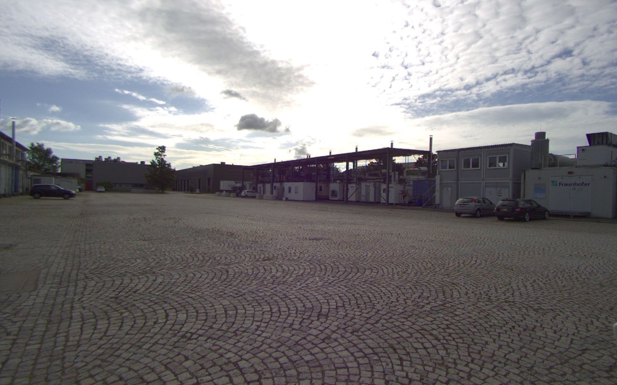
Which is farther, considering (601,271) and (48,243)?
(48,243)

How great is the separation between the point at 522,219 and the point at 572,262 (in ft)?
52.6

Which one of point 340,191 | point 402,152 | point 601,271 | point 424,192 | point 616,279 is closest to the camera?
point 616,279

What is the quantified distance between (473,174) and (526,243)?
23975 mm

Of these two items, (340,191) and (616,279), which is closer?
(616,279)

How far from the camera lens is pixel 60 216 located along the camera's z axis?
15.4m

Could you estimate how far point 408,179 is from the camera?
148 ft

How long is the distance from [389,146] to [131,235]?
36.9 meters

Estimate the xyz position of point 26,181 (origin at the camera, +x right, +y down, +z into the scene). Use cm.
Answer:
(-4887, -190, 5751)

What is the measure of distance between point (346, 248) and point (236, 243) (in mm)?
2831

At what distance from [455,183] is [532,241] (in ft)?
79.7

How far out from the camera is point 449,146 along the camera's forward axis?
3357 centimetres

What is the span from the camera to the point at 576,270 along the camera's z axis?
257 inches

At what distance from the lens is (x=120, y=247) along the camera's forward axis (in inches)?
299

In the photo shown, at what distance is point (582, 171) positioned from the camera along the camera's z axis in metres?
24.7

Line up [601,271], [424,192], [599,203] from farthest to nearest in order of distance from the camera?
[424,192] > [599,203] > [601,271]

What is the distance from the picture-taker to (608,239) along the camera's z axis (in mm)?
10974

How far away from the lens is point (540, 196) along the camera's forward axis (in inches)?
1062

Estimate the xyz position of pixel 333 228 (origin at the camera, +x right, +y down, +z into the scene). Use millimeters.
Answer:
(906, 1253, 12072)

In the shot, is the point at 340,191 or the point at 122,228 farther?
the point at 340,191

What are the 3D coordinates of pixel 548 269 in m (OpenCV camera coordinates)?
(4.66, 1.43, 6.53)

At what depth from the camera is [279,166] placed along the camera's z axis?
7006cm

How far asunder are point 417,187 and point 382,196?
559 cm
